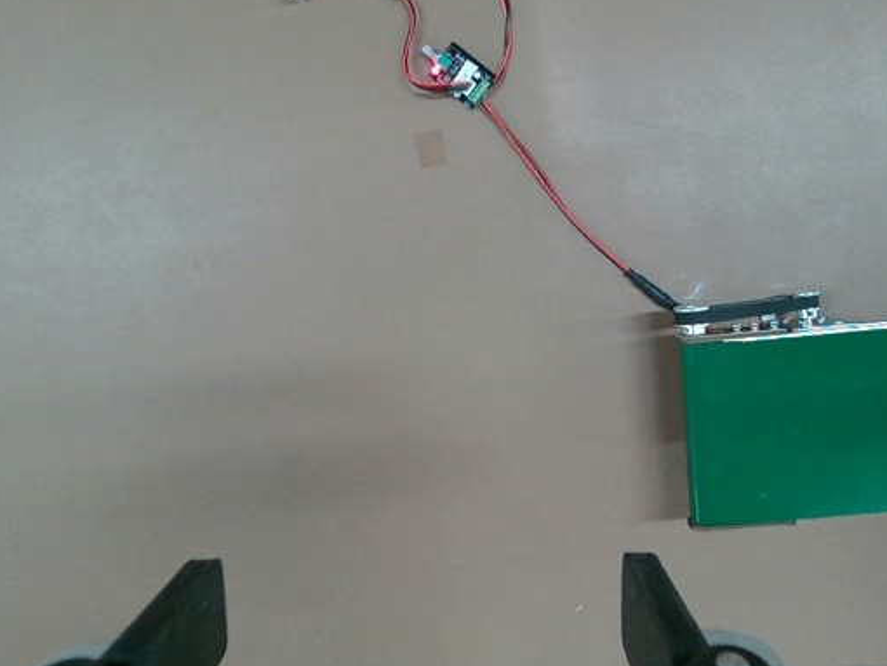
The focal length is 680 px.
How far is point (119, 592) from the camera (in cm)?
64.3
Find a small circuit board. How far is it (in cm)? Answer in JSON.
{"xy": [451, 66], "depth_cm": 56.5}
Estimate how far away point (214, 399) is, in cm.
61.6
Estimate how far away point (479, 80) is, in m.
0.56
